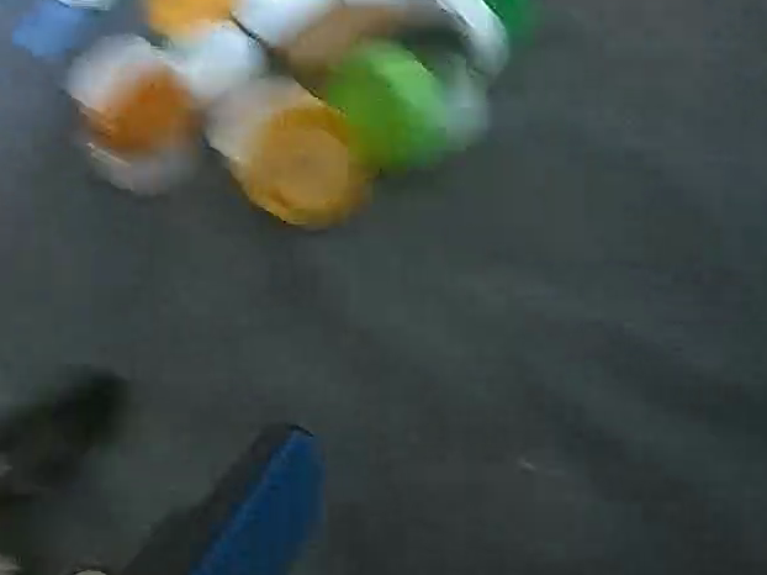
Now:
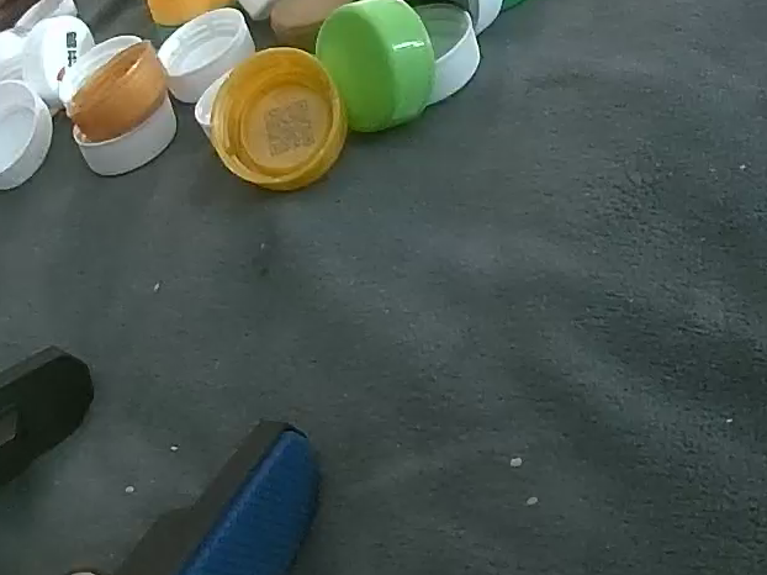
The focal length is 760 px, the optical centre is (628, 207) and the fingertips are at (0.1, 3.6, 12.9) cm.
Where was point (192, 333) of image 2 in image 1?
[226, 351]
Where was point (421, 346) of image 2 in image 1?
[434, 369]
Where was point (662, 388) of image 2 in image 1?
[654, 413]
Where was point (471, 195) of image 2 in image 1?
[477, 236]
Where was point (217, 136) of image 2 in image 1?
[242, 172]
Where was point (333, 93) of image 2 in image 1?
[352, 142]
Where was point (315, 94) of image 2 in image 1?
[334, 141]
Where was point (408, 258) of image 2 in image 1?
[421, 291]
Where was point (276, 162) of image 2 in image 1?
[300, 202]
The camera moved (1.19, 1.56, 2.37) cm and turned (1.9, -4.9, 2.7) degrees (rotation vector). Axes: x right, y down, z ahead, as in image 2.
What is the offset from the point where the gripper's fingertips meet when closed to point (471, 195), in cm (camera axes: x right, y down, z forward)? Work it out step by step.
Match in image 1: (477, 236)
Lens distortion: small
Corrected for the turn = (477, 236) rotated by (-1.9, 4.9, -2.7) degrees = (545, 266)
Shift in x = 545 - 471 = 74 px
Pixels from centre = 545 - 628 = -83 px
Depth = (focal length · move right - pixels from centre · move ahead) / shift = (760 · 1.19 - (-83) · 2.37) / 74 = (904.4 - (-196.71)) / 74 = 1101.11 / 74 = 14.9 cm
Right of the camera = (x - centre x) · depth / focal length = (471 - 628) · 14.9 / 760 = -3.1 cm
Down from the camera = (y - centre y) · depth / focal length = (195 - 207) · 14.9 / 760 = -0.2 cm
From the fingertips = (right, down, depth) - fingertips = (-3.1, -0.2, 14.9) - (0.1, 3.6, 12.9) = (-3.2, -3.8, 2.0) cm
Would the fingertips close on that exact spot? no
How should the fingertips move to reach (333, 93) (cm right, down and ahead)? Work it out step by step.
Match in image 1: (352, 142)
Lens distortion: large, but it has little effect on this depth
Corrected for the turn = (352, 142) rotated by (-1.9, 4.9, -2.7) degrees = (422, 180)
Shift in x = 422 - 333 = 89 px
Pixels from centre = 422 - 628 = -206 px
Depth = (focal length · move right - pixels from centre · move ahead) / shift = (760 · 1.19 - (-206) · 2.37) / 89 = (904.4 - (-488.22)) / 89 = 1392.62 / 89 = 15.6 cm
Right of the camera ≈ -6.4 cm
Down from the camera ≈ -2.5 cm
From the fingertips = (right, down, depth) - fingertips = (-6.4, -2.5, 15.6) - (0.1, 3.6, 12.9) = (-6.5, -6.1, 2.7) cm
Would the fingertips close on that exact spot? no
